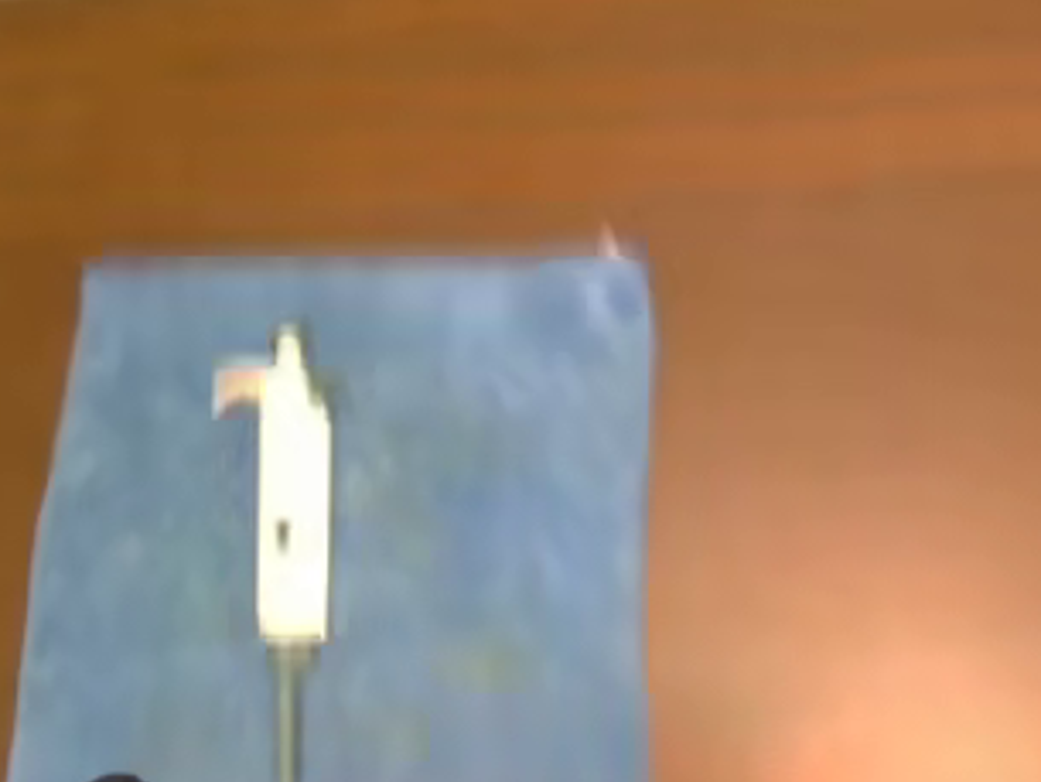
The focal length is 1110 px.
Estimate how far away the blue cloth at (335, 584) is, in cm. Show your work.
Real span ~ 28.8 cm
Endpoints: (32, 579), (636, 589)
Span in the image = sqrt((636 - 32)**2 + (589 - 579)**2) = 604 px
Depth = focal length * real span / span in the image = 1110 * 28.8 / 604 = 52.9 cm
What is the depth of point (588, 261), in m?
0.55
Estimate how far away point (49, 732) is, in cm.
50.7
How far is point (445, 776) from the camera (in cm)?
49.5
